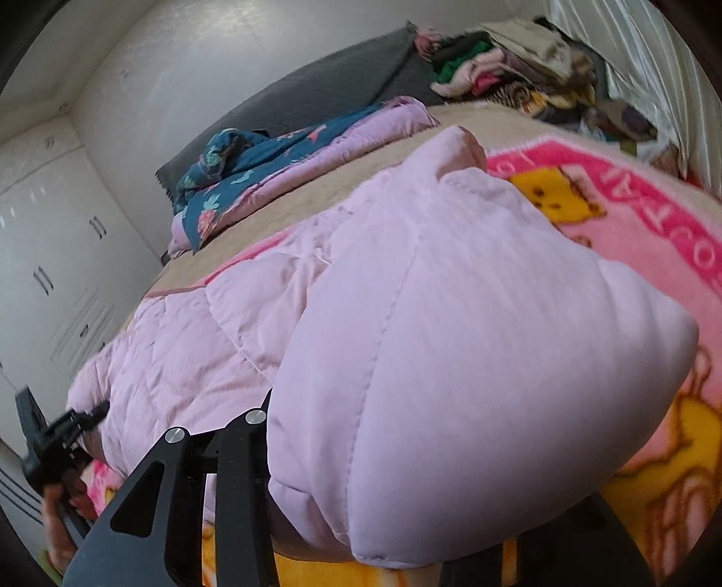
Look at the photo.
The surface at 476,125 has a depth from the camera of 68.7 cm.
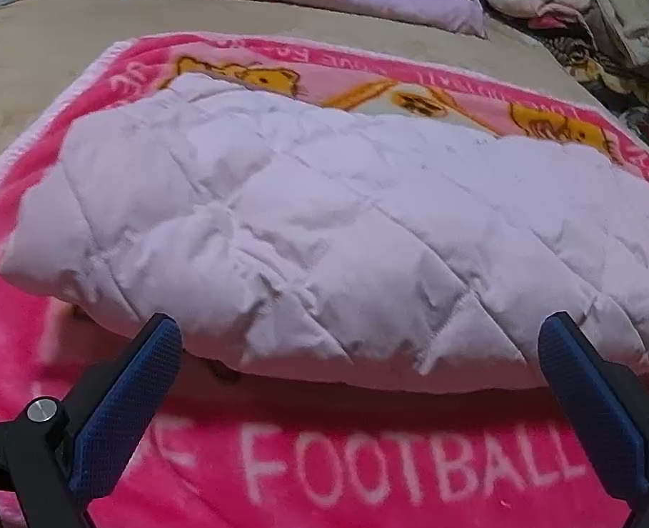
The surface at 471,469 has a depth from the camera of 25.1 cm.
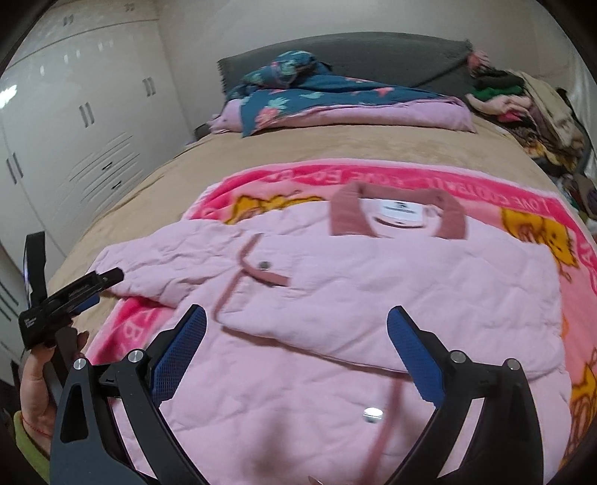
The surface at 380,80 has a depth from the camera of 131.7 cm.
